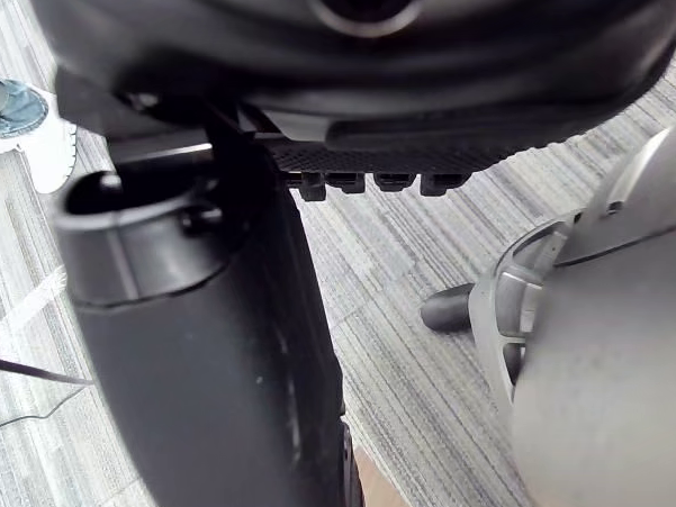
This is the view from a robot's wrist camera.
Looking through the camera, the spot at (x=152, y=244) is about 4.3 cm away.
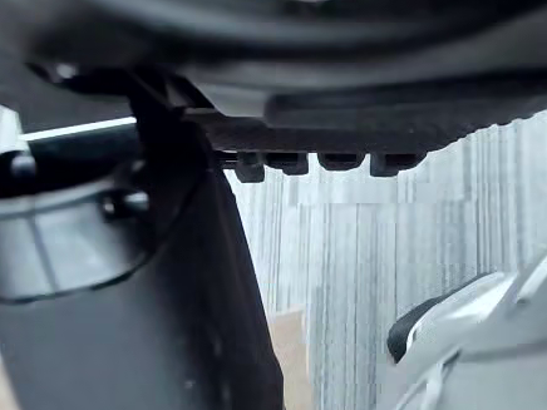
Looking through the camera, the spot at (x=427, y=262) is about 53.9 cm away.
